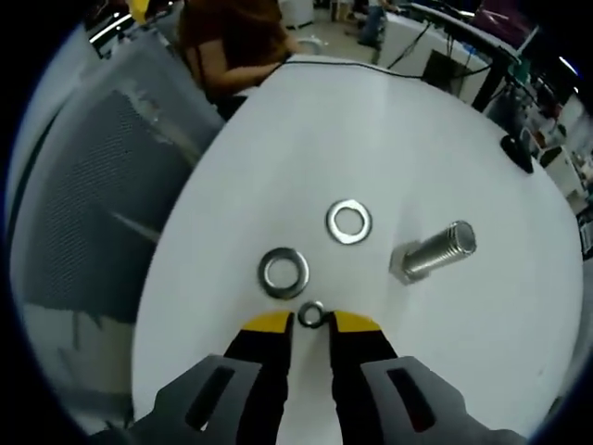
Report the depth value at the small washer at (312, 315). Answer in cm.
The depth is 12.3 centimeters.

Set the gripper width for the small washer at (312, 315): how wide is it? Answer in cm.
Roughly 1.9 centimeters.

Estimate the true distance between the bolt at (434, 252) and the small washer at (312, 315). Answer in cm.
Approximately 8.6 centimeters.

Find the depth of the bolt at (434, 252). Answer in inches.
Maybe 3.5 inches.

